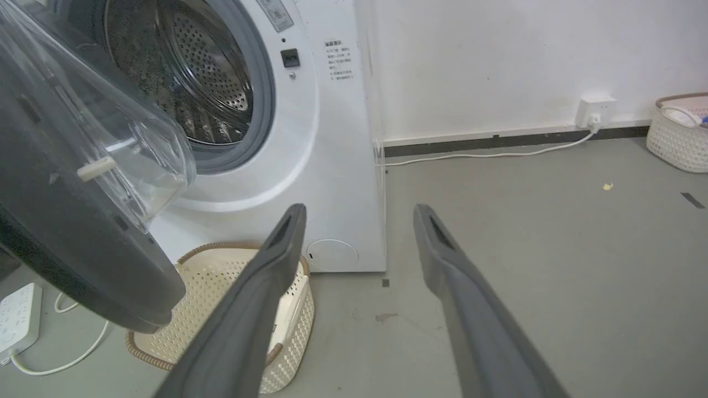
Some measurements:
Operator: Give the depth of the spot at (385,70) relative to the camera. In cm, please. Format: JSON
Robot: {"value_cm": 85.7}
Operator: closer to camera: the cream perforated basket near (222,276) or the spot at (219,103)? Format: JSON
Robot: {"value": "cream perforated basket near (222,276)"}
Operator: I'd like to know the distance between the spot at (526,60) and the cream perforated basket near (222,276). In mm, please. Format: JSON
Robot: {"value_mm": 1041}
